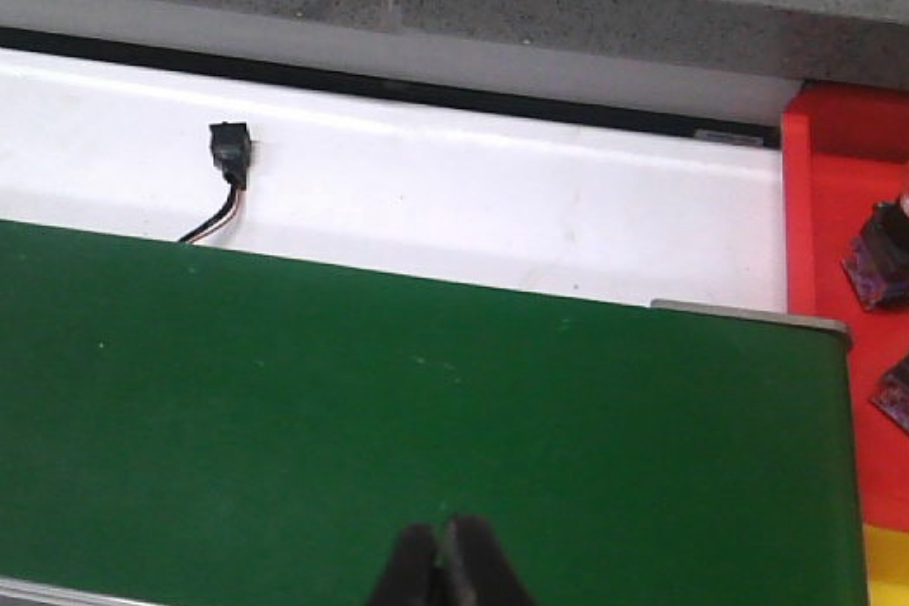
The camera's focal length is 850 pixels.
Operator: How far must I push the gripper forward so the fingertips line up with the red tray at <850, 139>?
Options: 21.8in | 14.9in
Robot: 14.9in
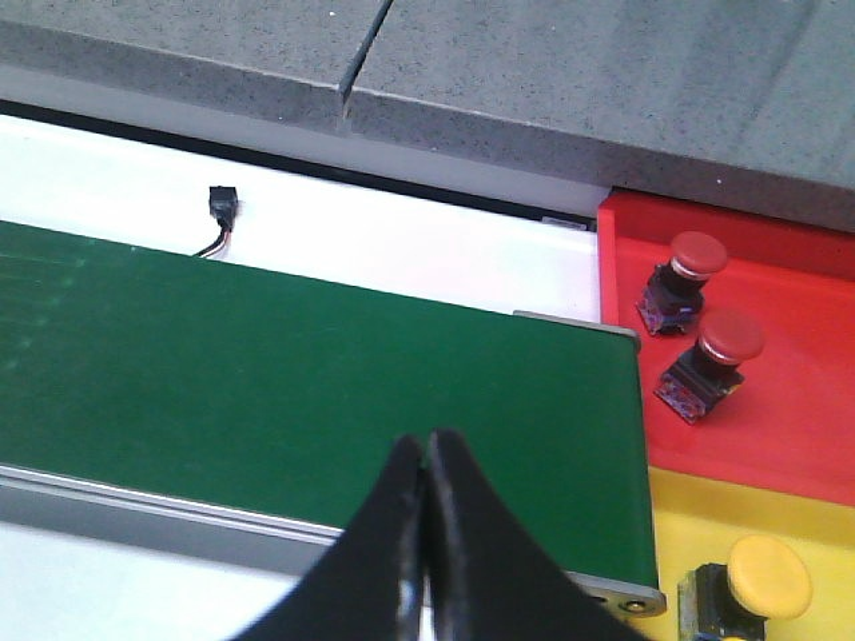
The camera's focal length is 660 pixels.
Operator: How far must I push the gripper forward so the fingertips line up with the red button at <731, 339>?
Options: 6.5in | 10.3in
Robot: 10.3in
